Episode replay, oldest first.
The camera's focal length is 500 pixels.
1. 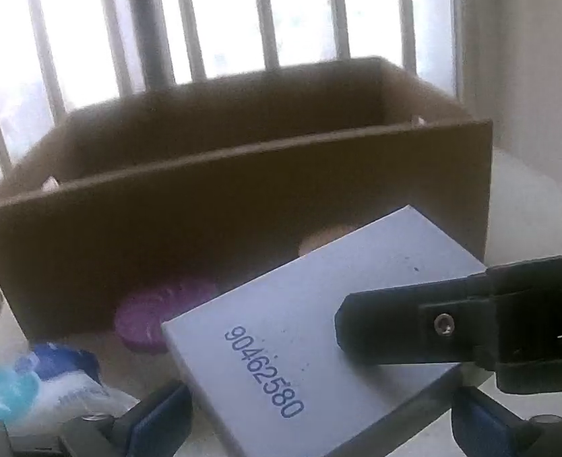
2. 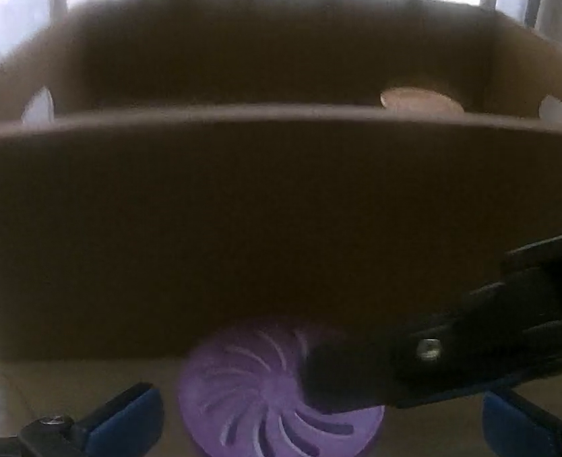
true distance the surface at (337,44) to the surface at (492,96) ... 0.148 m
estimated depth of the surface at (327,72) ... 0.381 m
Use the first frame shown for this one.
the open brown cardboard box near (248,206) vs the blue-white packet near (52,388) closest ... the blue-white packet
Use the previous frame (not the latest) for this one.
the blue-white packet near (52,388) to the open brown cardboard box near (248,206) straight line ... 0.152 m
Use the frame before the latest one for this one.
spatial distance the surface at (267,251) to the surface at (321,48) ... 0.570 m
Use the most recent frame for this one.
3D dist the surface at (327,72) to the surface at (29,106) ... 0.222 m
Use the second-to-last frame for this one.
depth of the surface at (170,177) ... 0.285 m
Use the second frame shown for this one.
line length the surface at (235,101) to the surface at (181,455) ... 0.275 m
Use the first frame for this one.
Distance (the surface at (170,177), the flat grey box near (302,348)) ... 0.190 m
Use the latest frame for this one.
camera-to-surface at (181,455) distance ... 0.184 m
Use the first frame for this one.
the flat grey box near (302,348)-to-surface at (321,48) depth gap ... 0.672 m
